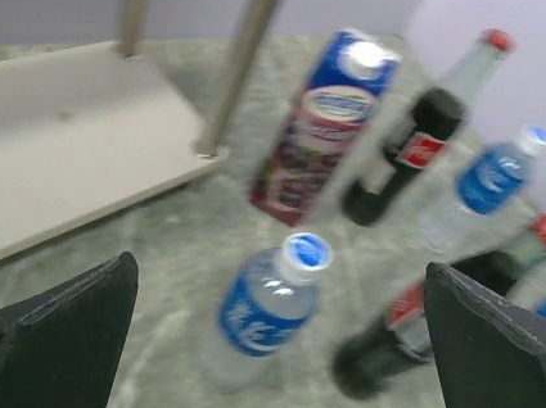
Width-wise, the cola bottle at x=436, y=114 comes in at 5 cm.
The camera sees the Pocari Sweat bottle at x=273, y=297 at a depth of 34 cm.
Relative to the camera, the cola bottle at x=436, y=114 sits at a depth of 52 cm.
